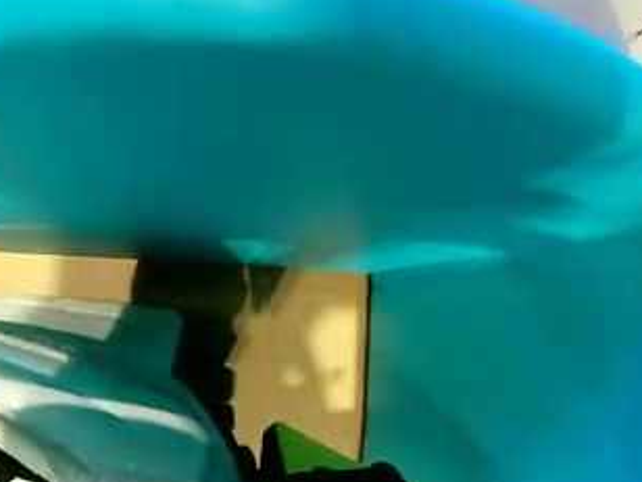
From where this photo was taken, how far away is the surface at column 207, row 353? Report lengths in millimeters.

148 millimetres

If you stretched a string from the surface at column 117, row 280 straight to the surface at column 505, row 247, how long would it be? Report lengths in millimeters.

123 millimetres

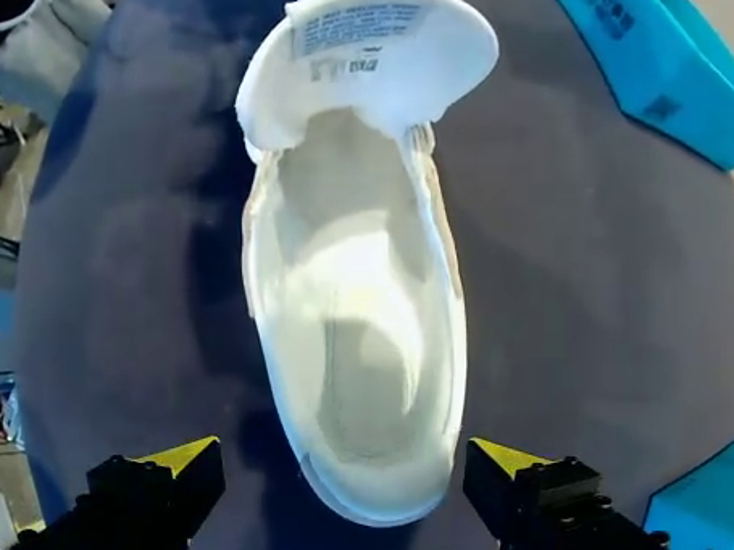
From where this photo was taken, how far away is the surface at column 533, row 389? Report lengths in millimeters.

213 millimetres

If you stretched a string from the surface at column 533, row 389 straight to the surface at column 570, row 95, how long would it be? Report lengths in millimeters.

288 millimetres

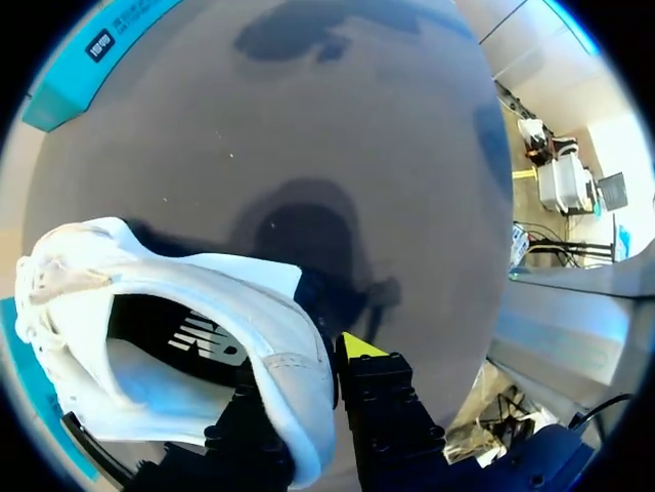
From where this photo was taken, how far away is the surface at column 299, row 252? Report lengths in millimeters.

157 millimetres

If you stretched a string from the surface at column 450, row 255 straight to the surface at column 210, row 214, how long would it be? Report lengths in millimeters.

205 millimetres

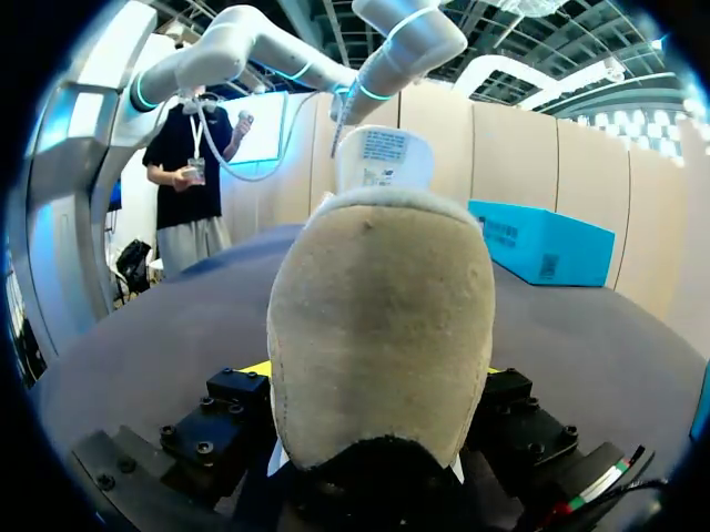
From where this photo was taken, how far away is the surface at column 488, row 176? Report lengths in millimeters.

1646 millimetres

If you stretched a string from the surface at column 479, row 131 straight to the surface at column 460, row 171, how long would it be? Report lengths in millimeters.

440 millimetres

